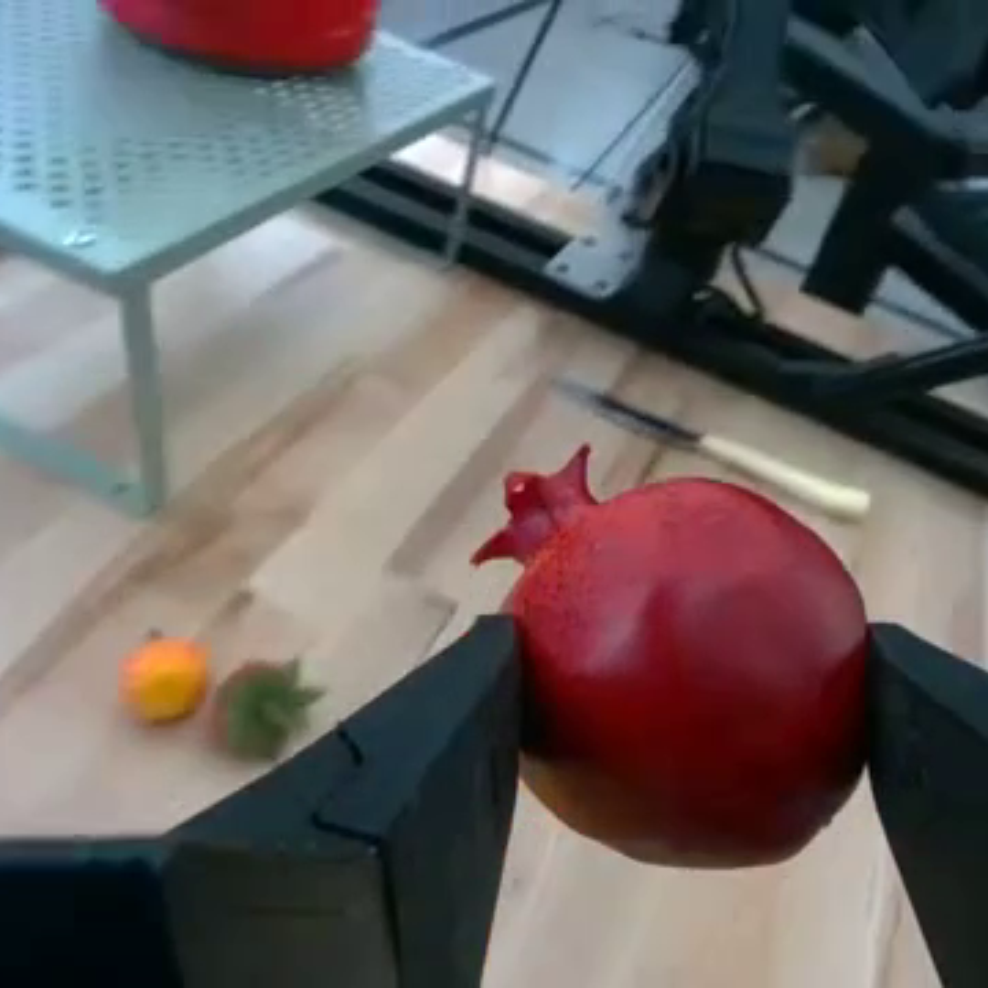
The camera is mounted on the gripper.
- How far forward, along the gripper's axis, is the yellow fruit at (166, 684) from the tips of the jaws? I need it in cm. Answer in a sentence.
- Counting only the direction the gripper points, the yellow fruit at (166, 684) is ahead of the jaw tips by 18.9 centimeters.
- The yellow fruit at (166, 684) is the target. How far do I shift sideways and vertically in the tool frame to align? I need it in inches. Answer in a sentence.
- The in-plane displacement from the gripper axis to the yellow fruit at (166, 684) amounts to 6.9 inches left and 4.8 inches down.
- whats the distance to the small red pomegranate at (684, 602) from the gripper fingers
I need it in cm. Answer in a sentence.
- The distance from the fingertips to the small red pomegranate at (684, 602) is 1.6 centimeters.
